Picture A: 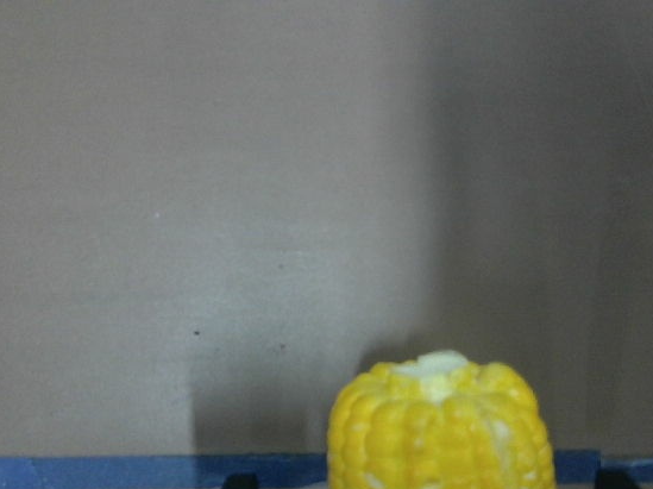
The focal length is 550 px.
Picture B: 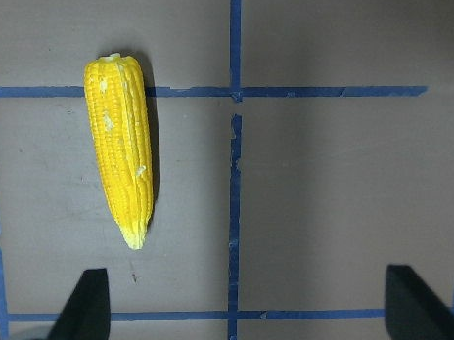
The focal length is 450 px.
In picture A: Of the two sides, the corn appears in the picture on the right.
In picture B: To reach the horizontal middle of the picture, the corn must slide right.
